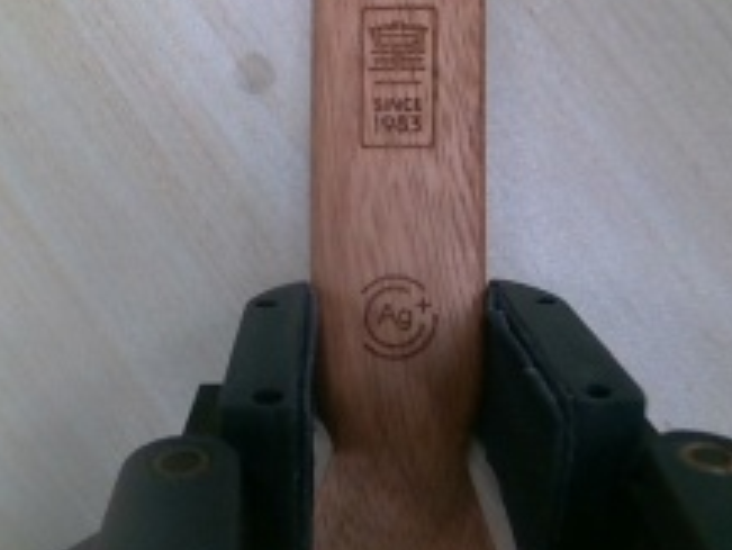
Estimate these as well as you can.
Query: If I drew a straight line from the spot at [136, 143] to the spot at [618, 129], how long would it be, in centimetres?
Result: 7.4
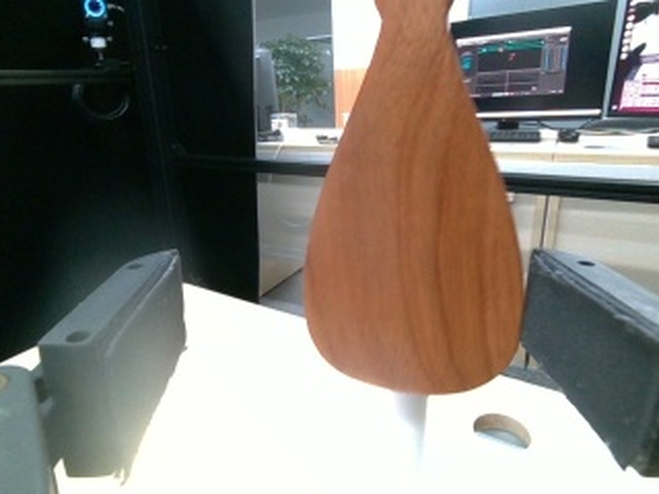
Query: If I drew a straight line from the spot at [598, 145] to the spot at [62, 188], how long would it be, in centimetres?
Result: 169.8
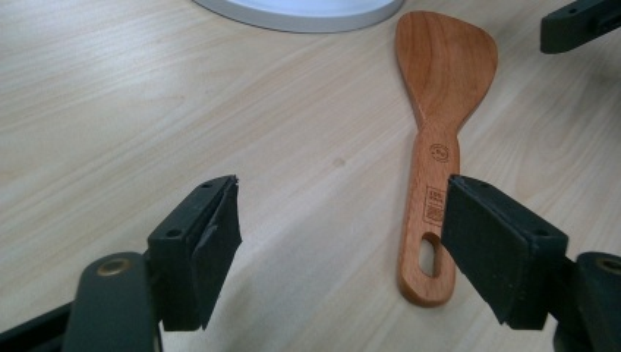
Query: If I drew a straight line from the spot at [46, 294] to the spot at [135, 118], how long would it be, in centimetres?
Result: 8.9
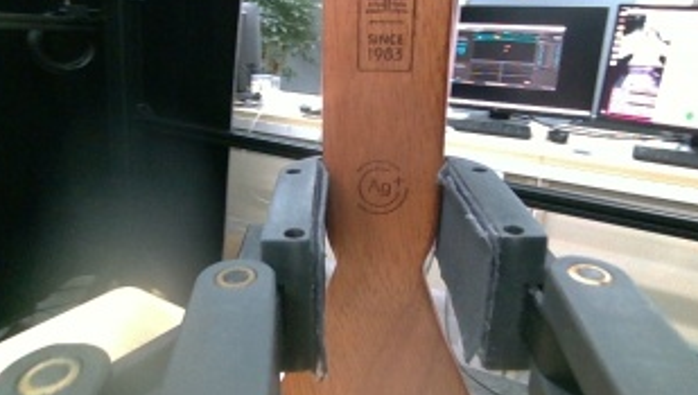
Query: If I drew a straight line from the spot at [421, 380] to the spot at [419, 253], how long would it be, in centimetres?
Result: 2.5
